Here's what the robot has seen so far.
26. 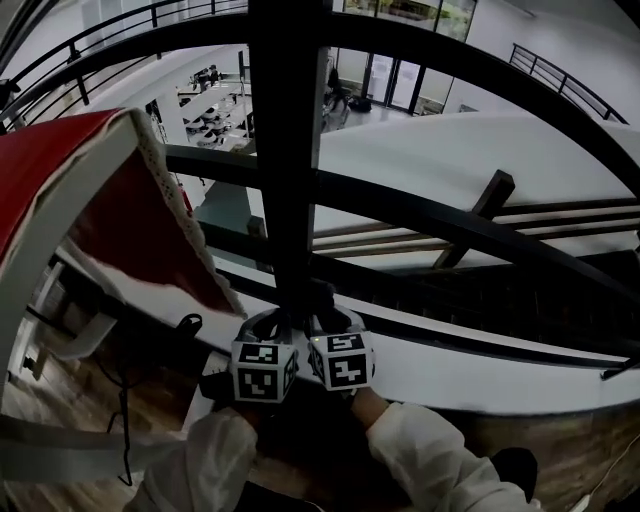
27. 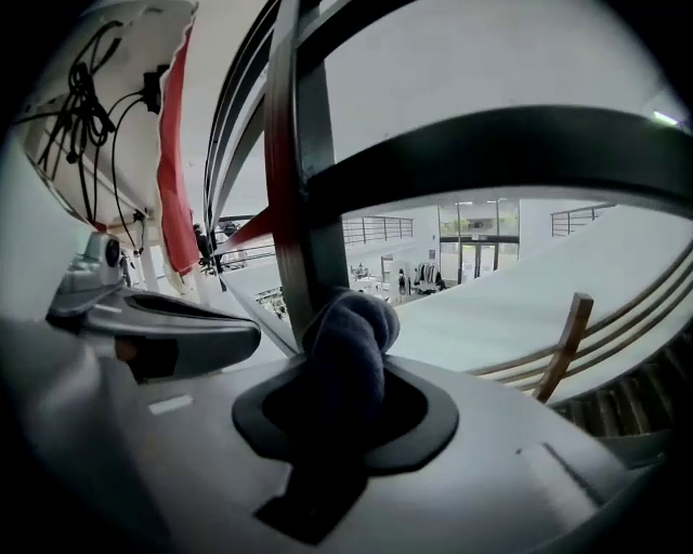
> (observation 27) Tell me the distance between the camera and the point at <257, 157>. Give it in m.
Around 2.50 meters
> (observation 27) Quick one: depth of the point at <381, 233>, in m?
Around 5.72 meters
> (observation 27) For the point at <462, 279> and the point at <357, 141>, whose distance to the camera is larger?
The point at <462, 279>
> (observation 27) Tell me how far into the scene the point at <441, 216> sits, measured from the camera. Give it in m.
Around 6.57 meters
